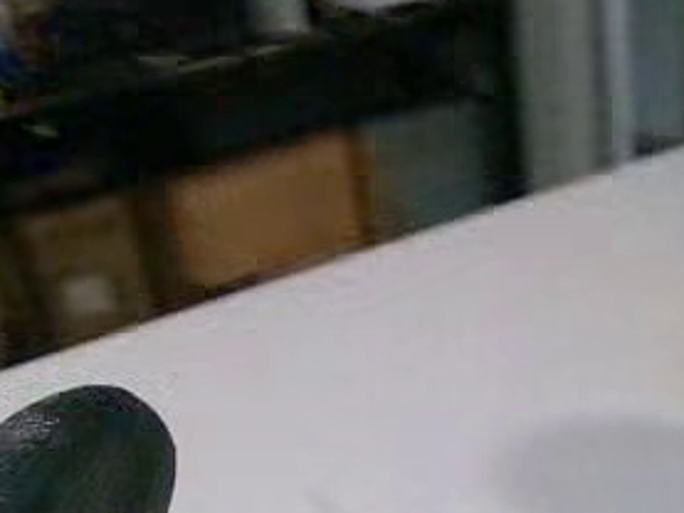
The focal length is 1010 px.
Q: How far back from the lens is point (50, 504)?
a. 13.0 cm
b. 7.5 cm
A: b
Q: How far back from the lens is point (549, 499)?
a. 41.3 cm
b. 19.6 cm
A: a
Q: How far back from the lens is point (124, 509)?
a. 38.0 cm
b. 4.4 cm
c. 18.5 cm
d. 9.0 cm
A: d
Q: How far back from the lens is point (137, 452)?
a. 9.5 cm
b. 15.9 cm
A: a
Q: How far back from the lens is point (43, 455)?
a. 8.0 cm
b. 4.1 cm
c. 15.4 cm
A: a
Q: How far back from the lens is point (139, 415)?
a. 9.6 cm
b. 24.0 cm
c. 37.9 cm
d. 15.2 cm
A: a
